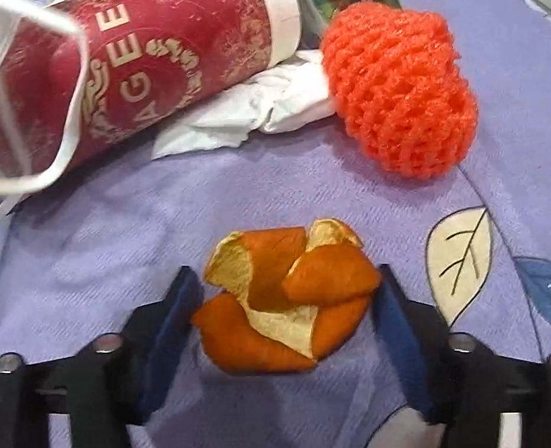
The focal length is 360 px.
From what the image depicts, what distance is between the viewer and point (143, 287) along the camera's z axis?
0.432 feet

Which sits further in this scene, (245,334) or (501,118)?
(501,118)

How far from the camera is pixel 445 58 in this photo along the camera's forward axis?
0.323ft

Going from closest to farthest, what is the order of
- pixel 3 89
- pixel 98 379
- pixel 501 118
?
pixel 98 379 < pixel 3 89 < pixel 501 118

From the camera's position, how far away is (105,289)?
132 millimetres

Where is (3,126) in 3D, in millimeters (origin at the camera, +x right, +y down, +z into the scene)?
(-101, -32, 102)

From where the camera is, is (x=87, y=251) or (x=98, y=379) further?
(x=87, y=251)

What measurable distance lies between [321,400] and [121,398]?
0.065 meters

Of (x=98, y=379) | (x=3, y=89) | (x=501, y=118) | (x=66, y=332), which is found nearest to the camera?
(x=98, y=379)

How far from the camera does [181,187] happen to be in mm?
154

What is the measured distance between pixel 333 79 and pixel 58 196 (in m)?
0.140

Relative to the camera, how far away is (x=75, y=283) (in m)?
0.134

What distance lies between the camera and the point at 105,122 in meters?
0.130

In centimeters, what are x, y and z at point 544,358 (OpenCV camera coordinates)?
(9.8, 5.4, 10.1)

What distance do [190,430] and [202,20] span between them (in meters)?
0.152

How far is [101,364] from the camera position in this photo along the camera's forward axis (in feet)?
0.233

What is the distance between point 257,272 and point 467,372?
2.53 inches

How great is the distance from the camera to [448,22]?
0.676 ft

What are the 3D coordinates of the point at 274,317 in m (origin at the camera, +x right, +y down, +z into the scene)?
(-0.001, 0.028, 0.107)

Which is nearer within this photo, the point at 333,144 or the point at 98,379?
the point at 98,379

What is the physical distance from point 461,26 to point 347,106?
0.530 feet

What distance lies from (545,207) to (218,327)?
145mm

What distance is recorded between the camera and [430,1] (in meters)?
0.223
